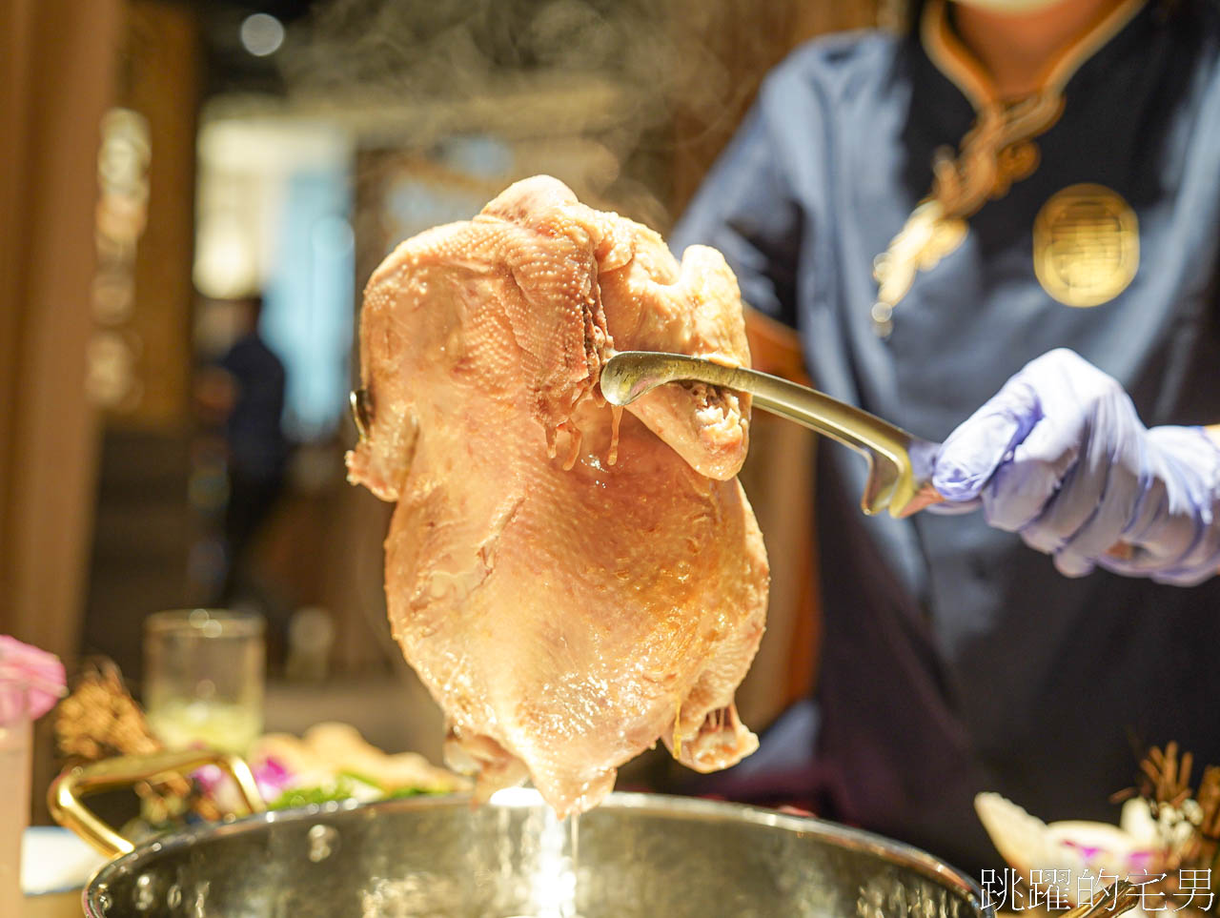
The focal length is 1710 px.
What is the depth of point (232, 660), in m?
1.143
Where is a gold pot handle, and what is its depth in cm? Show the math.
Location: (127, 777)
Endpoints: (49, 805), (247, 765)
Span in pixels = sqrt((247 - 49)^2 + (805 - 765)^2) = 202 px
Real span: about 9.9 cm
Distance = focal length * real span / span in pixels = 1710 * 9.9 / 202 = 83.8 cm
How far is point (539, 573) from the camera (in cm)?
75.8
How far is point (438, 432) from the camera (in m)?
0.774
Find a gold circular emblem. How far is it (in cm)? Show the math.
Location: (1086, 246)
Endpoints: (1080, 305), (1090, 185)
Span in pixels = sqrt((1090 - 1080)^2 + (305 - 185)^2) = 120 px
Real span: about 8.0 cm
Distance = focal length * real span / span in pixels = 1710 * 8.0 / 120 = 114.0 cm
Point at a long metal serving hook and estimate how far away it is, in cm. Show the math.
Location: (804, 409)
Endpoints: (617, 353), (941, 497)
Span in pixels = sqrt((941 - 617)^2 + (497 - 353)^2) = 355 px
Real span: about 15.4 cm
Distance = focal length * real span / span in pixels = 1710 * 15.4 / 355 = 74.2 cm
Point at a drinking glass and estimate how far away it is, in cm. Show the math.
Location: (204, 678)
Endpoints: (195, 609), (213, 747)
Span in pixels = sqrt((213 - 195)^2 + (747 - 609)^2) = 139 px
Real span: about 9.3 cm
Distance = focal length * real span / span in pixels = 1710 * 9.3 / 139 = 114.4 cm
